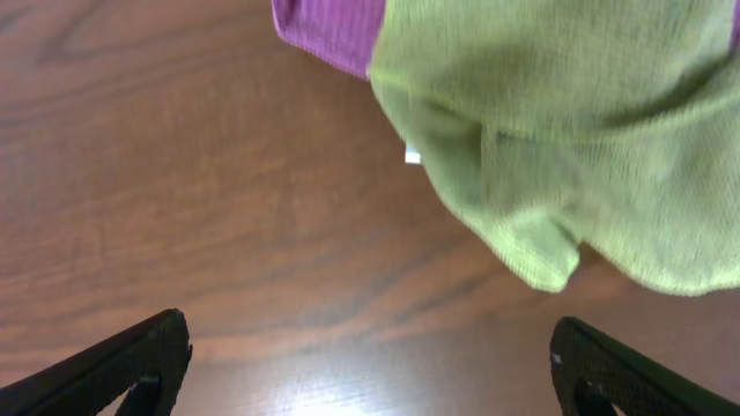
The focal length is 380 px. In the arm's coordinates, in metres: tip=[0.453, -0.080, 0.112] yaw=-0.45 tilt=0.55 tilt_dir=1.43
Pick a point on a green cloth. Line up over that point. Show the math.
Green cloth: at (561, 99)
Going straight down, the gripper lands at: (407, 288)
Offset right in the image ≈ 0.067 m
Offset up in the image ≈ 0.084 m
Image right, in the arm's axes = (cos(yaw), sin(yaw)) = (cos(-0.45), sin(-0.45)) = (0.900, -0.435)
Image up, in the arm's axes = (-sin(yaw), cos(yaw)) = (0.435, 0.900)
Move = offset right * image right + offset up * image up = 0.067 * (0.900, -0.435) + 0.084 * (0.435, 0.900) = (0.097, 0.046) m
New position = tip + move = (0.453, -0.080) + (0.097, 0.046) = (0.550, -0.034) m
Distance to move = sqrt(0.097^2 + 0.046^2) = 0.107 m
Lined up to begin with (within 0.02 m)? 0.107 >= 0.02, so no
